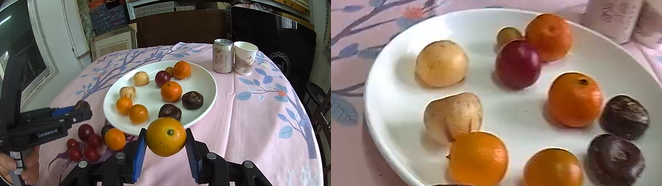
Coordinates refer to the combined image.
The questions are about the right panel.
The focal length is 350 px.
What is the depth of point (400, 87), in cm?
27.4
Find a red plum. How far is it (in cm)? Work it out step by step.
Position in the image: (516, 63)
Endpoints: (504, 44), (529, 87)
Span in the image = sqrt((529 - 504)^2 + (87 - 44)^2) = 50 px
Actual span ≈ 4.1 cm
Distance from the camera = focal length * actual span / span in the image = 350 * 4.1 / 50 = 28.7 cm
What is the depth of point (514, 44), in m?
0.282
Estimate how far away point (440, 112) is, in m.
0.223
